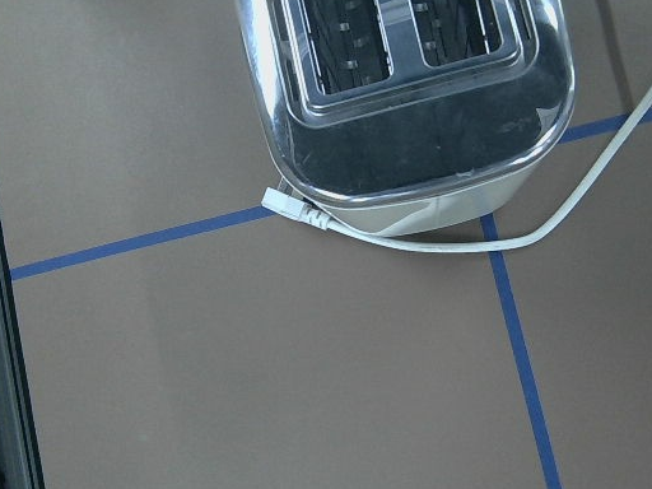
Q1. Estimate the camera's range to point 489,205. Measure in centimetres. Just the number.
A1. 38.6

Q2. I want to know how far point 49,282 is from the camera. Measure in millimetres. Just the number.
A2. 502

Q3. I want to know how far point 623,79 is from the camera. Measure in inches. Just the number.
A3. 16.9

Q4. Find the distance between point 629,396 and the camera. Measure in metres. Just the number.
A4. 0.411

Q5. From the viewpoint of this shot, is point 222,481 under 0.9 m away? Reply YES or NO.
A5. YES.

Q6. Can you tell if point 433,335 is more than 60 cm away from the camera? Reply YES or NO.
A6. NO.

